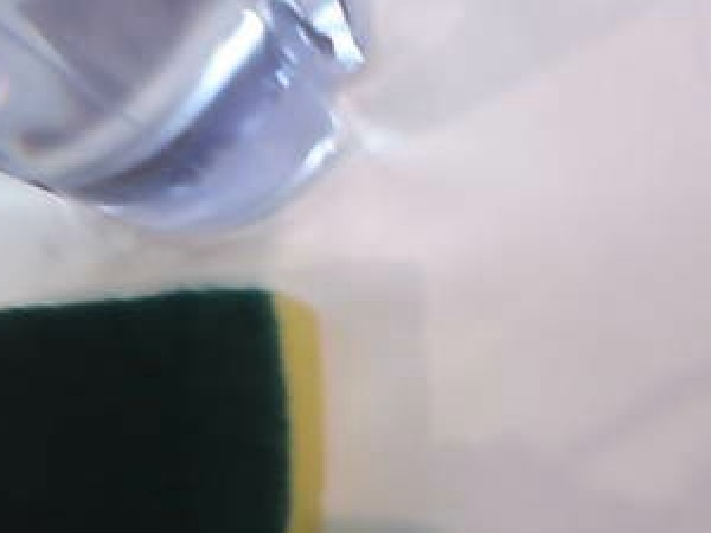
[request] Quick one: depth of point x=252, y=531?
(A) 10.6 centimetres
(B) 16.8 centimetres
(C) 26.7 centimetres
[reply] (B) 16.8 centimetres
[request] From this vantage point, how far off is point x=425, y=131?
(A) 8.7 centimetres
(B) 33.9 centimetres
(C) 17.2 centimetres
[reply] (C) 17.2 centimetres
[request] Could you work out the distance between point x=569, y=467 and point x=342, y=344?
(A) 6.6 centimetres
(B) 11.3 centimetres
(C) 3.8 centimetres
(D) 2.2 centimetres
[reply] (C) 3.8 centimetres
